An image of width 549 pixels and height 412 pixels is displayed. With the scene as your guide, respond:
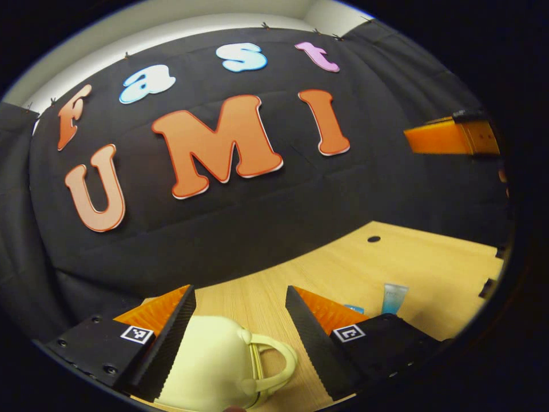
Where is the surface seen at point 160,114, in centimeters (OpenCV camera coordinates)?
(-38.6, -38.2, 48.7)

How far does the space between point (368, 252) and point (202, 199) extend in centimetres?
62.7

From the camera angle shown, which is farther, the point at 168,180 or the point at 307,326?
the point at 168,180

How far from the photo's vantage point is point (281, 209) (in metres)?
0.714

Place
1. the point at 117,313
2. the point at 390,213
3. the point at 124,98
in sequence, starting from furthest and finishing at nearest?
the point at 390,213 → the point at 117,313 → the point at 124,98

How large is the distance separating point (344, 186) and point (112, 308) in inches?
52.05

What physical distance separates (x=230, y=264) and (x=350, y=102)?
3.341 feet

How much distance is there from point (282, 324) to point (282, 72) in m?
1.008

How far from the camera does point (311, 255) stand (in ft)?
2.328

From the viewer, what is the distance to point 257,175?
2.133 feet

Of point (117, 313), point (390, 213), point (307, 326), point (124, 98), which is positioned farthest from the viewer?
point (390, 213)

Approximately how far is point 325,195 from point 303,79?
60.2cm

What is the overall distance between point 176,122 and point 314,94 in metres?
0.572

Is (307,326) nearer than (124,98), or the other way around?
(307,326)

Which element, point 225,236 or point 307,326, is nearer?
point 307,326

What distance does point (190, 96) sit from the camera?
511mm

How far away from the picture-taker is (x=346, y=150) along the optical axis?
721mm

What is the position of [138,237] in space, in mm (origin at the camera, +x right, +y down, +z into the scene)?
(-502, 137, 539)

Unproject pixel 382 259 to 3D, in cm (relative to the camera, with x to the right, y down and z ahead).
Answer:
(35.8, 18.6, 49.3)

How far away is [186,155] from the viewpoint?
54.8 centimetres

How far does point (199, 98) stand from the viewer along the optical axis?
0.525 meters

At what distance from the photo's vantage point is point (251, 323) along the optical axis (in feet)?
1.309

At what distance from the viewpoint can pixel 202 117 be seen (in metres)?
0.545
